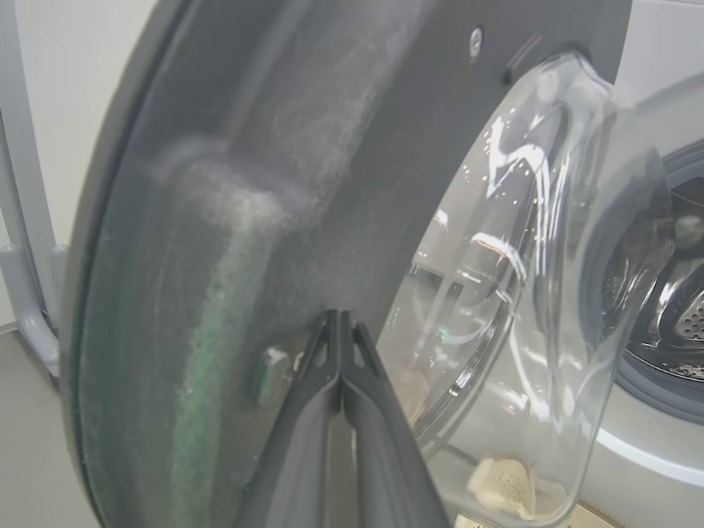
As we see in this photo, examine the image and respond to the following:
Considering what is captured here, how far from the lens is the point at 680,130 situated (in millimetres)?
315

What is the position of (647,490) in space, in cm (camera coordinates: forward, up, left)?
(42.6, -26.6, -34.7)

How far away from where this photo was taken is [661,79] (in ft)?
0.987

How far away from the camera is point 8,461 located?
0.489 meters

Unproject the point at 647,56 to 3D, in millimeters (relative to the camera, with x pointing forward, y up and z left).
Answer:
(303, 177, -252)

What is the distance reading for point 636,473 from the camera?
42.8 centimetres

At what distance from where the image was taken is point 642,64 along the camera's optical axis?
12.04 inches

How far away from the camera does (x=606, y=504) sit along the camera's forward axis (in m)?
0.458

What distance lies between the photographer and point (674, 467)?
40.7cm

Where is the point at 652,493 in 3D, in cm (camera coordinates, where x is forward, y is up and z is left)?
(42.4, -26.9, -35.1)

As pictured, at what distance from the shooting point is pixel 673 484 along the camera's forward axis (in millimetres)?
407

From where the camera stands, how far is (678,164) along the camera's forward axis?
0.327m
